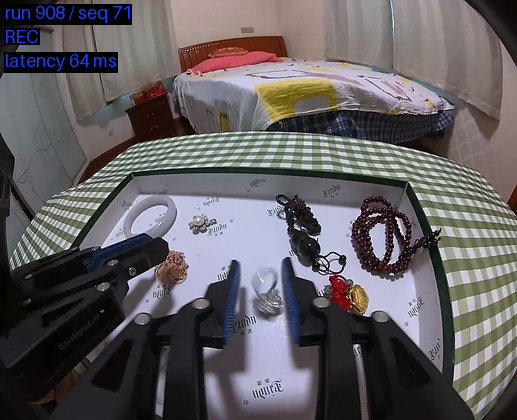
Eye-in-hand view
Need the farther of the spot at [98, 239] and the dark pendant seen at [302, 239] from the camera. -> spot at [98, 239]
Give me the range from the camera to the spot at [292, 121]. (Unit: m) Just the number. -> 0.413
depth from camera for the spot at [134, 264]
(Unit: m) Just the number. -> 0.102
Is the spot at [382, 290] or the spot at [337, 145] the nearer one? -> spot at [382, 290]
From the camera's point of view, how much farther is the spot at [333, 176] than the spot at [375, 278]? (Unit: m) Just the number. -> 0.042
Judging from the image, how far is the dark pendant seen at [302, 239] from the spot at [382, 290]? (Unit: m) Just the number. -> 0.077
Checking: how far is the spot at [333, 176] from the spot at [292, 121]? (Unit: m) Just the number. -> 0.301
